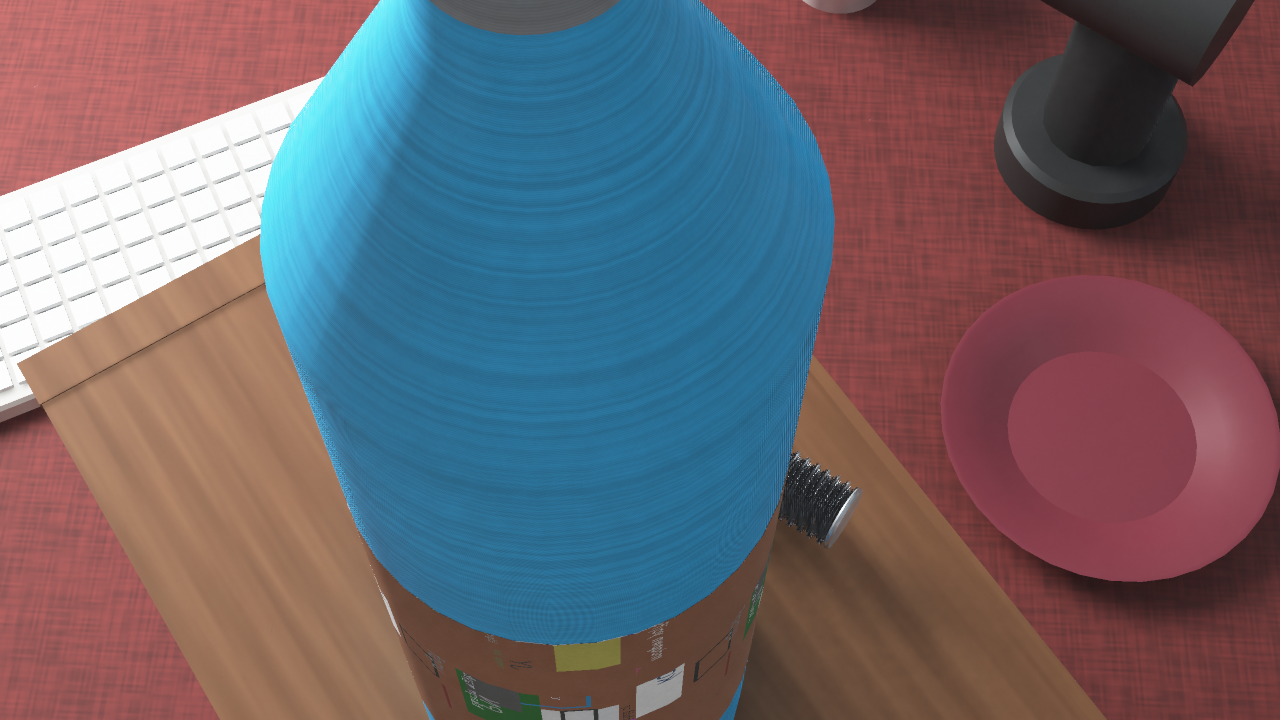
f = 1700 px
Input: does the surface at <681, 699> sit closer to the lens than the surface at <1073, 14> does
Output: Yes.
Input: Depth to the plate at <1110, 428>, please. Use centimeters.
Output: 90.0
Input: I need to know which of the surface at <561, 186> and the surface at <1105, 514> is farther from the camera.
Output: surface at <1105, 514>
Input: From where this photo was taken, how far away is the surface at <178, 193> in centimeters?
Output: 95.1
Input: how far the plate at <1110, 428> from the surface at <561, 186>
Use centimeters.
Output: 73.5
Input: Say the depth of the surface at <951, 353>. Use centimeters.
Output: 92.4
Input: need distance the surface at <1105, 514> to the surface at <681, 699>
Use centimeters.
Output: 56.0
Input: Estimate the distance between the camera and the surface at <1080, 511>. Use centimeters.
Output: 87.8
